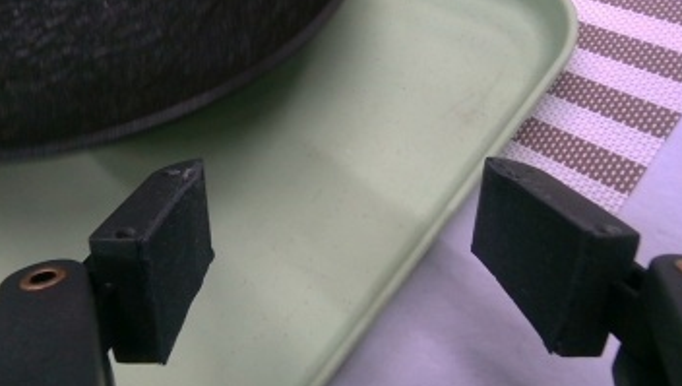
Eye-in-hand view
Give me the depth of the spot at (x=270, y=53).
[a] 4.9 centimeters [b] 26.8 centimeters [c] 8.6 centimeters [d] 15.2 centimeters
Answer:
[d]
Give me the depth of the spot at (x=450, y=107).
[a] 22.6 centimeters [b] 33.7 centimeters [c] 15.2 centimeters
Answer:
[c]
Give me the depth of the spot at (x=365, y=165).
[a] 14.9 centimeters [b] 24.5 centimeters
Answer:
[a]
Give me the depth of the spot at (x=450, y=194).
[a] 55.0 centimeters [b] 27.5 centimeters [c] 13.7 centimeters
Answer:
[c]
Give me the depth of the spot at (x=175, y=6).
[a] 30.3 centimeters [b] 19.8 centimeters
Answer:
[b]
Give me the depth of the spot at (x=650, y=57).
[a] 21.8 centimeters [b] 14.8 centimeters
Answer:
[b]
